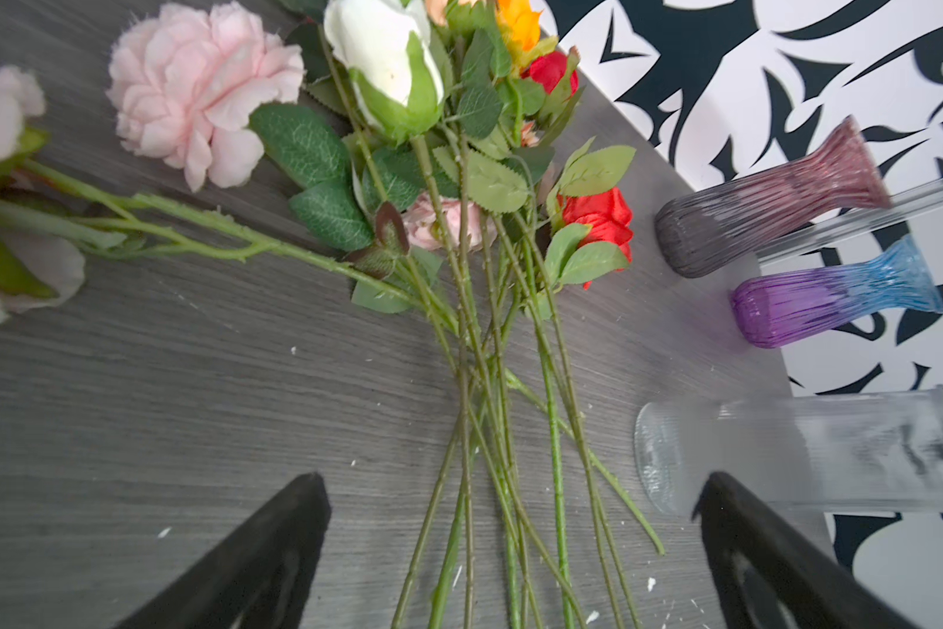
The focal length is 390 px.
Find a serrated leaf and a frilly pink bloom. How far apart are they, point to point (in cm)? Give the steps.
Serrated leaf: at (597, 258), depth ~ 30.5 cm
Frilly pink bloom: at (198, 65), depth ~ 14.6 cm
Difference across the image ~ 19.5 cm
Depth difference = 30.5 - 14.6 = 15.9 cm
Distance = sqrt(difference across the image**2 + depth difference**2) = sqrt(19.5**2 + 15.9**2) = 25.2 cm
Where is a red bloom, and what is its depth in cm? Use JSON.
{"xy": [547, 70], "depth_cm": 33.2}
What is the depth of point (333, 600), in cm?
16.8
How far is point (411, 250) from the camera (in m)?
0.25
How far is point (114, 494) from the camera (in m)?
0.14
